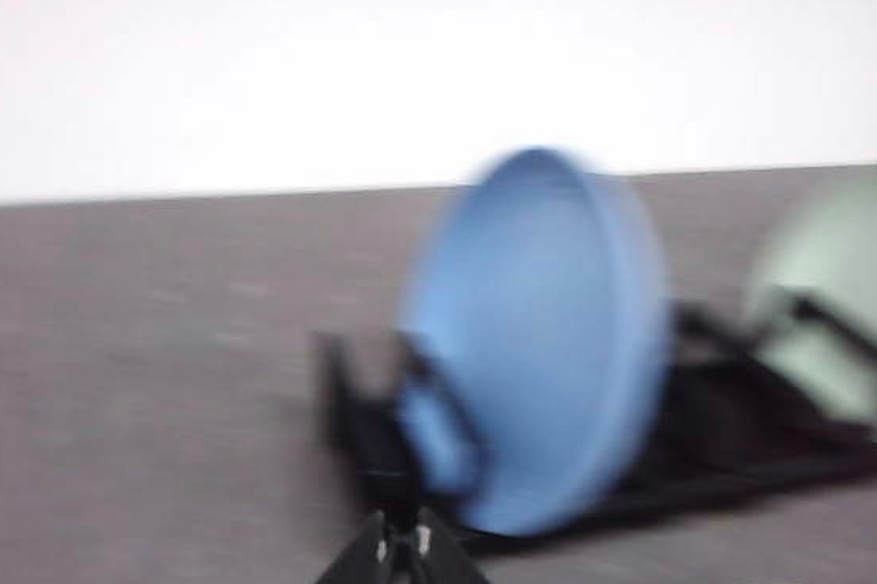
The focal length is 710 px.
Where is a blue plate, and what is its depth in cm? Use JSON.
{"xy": [536, 307], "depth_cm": 38.7}
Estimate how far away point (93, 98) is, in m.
0.665
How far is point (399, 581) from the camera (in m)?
0.109
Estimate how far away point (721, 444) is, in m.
0.431
